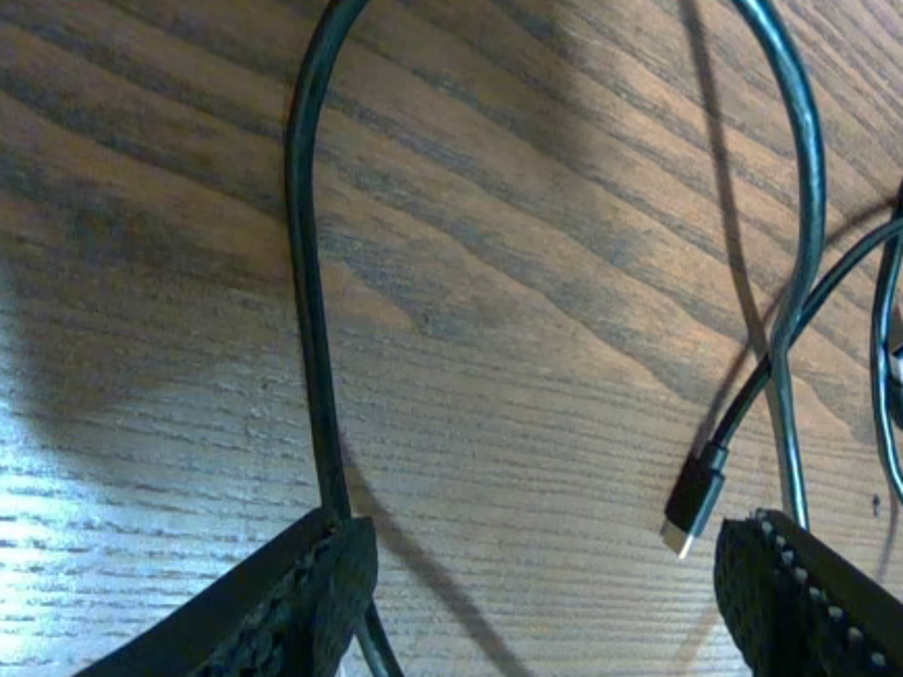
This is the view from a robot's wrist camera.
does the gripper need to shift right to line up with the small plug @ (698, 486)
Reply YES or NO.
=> YES
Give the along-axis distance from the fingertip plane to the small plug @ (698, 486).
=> 7.7 cm
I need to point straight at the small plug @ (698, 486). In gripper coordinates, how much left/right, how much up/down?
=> 4.2 cm right and 5.5 cm down
